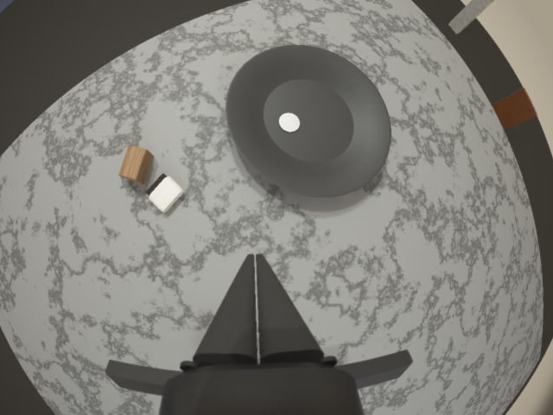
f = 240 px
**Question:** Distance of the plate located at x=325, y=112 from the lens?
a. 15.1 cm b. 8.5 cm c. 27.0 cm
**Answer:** c

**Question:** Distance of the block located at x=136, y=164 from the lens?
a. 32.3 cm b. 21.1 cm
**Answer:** b

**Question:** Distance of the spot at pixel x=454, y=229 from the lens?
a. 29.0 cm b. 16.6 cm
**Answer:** a

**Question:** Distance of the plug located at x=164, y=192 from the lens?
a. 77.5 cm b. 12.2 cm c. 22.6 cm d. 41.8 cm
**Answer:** c

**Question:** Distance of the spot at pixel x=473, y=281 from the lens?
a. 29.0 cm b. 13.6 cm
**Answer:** a

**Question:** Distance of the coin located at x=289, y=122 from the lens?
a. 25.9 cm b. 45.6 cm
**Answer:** a

